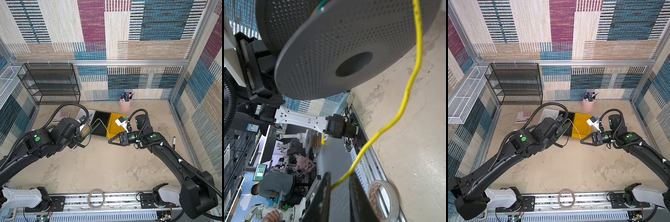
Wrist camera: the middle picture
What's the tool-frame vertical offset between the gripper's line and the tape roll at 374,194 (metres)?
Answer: 0.295 m down
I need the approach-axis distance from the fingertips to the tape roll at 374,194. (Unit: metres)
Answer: 0.167 m
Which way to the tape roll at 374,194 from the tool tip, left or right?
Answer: Right
